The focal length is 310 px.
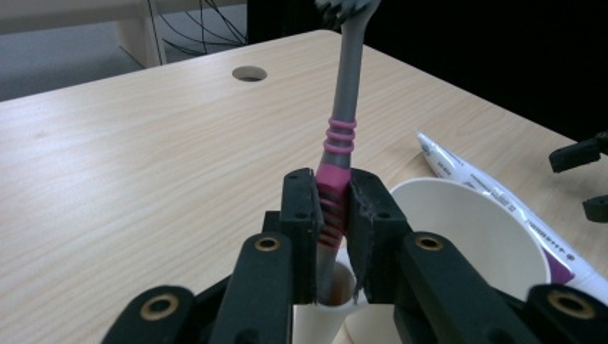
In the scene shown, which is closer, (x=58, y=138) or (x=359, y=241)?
(x=359, y=241)

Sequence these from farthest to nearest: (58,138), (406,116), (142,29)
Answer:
(142,29) → (406,116) → (58,138)

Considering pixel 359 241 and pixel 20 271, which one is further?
pixel 20 271

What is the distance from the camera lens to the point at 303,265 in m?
0.077

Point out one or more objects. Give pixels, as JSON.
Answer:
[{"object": "toothbrush", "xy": [343, 113]}]

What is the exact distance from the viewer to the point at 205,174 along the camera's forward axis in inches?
11.40

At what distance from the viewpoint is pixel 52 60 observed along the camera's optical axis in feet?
5.695

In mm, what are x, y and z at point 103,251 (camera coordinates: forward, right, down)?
(220, -142, 56)

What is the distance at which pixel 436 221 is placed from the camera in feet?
0.604

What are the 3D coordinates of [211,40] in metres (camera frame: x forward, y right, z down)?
(2.047, -0.612, -0.868)

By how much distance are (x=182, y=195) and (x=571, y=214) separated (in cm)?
37.8

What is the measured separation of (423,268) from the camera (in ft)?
0.201

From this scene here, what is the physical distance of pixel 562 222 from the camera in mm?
301

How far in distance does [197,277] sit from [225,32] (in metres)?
2.192

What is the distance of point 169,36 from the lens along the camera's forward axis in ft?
6.638

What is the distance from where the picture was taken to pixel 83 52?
1.858 meters

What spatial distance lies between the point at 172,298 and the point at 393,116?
38.9cm

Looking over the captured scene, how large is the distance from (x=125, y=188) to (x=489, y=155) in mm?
392
